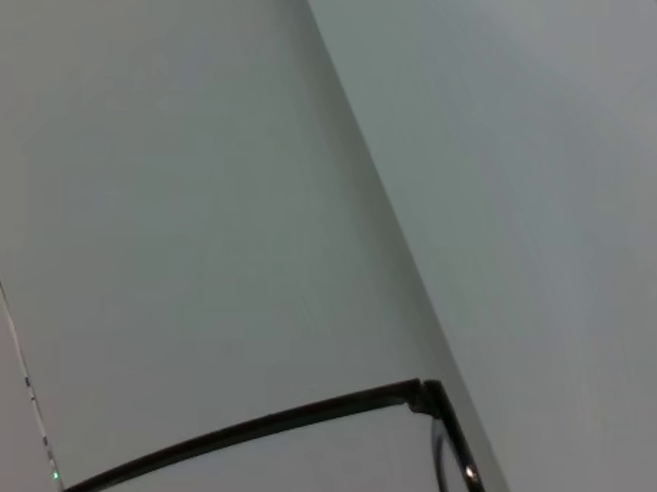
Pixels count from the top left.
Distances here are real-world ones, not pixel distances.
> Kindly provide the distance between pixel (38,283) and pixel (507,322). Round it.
37 cm
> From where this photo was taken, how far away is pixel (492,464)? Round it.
72 cm
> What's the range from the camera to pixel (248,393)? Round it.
72 cm
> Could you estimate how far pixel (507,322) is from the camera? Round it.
67 cm
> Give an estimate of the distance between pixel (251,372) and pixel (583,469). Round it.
27 cm
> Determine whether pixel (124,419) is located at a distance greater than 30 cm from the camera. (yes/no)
yes
